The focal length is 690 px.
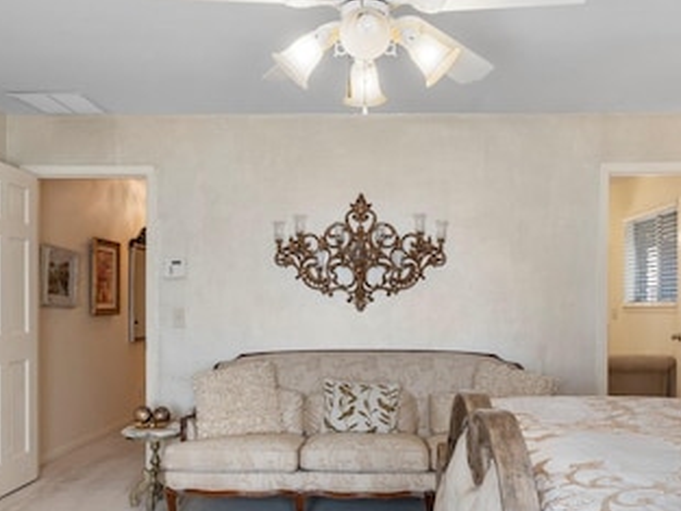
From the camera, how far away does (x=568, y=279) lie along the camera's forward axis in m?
4.49

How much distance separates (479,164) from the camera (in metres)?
4.57

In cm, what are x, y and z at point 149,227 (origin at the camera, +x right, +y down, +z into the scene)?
(-127, -17, 470)

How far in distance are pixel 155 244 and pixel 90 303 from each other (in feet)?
5.44

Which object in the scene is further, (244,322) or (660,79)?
(244,322)

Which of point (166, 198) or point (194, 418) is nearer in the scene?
point (194, 418)

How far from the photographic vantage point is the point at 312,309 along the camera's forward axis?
4567 millimetres

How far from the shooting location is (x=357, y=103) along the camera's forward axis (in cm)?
250

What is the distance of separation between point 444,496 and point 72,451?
3948mm

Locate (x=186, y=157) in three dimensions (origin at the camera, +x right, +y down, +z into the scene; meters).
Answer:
(-1.01, -0.63, 4.68)

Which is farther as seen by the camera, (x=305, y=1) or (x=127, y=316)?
(x=127, y=316)

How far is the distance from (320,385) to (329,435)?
53 cm

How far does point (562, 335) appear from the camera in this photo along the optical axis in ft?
14.6

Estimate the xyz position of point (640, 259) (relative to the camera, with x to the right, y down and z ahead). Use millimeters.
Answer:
(2908, 52, 6620)

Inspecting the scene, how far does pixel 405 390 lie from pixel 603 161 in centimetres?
197

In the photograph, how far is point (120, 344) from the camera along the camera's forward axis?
663cm

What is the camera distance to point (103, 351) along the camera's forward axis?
621 cm

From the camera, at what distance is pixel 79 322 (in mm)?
5757

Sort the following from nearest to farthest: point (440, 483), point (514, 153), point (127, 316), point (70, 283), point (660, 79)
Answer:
point (440, 483) < point (660, 79) < point (514, 153) < point (70, 283) < point (127, 316)

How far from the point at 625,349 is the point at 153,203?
462 cm

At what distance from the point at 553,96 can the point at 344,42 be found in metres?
2.48

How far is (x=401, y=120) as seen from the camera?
4.60 meters

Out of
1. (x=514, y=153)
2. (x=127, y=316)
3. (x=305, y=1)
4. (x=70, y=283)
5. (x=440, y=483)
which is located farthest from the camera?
(x=127, y=316)
